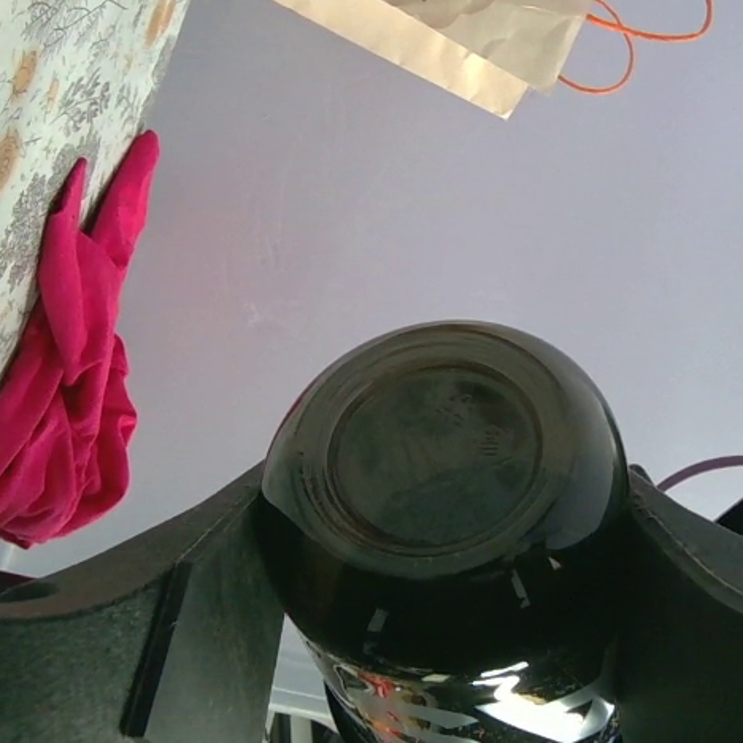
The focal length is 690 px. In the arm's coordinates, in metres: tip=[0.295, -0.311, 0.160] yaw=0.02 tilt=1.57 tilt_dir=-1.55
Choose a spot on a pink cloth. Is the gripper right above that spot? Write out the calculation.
Pink cloth: pixel (43, 480)
Going straight down, the gripper lands: left of the image
Offset right in the image ≈ -0.381 m (measured parallel to the ground, though from here the point appears right of the landing spot)
Offset up in the image ≈ -0.160 m
Image right, in the arm's axes = (cos(yaw), sin(yaw)) = (cos(0.02), sin(0.02)) = (1.000, 0.020)
Image up, in the arm's axes = (-sin(yaw), cos(yaw)) = (-0.020, 1.000)
Move = offset right × image right + offset up × image up = -0.381 × (1.000, 0.020) + (-0.160) × (-0.020, 1.000) = (-0.378, -0.168) m
Target = tip + move = (0.295, -0.311) + (-0.378, -0.168) = (-0.083, -0.479) m
Distance to move = √((-0.378)² + (-0.168)²) = 0.414 m
Lined up (within 0.02 m)? 0.414 ≥ 0.02, so no
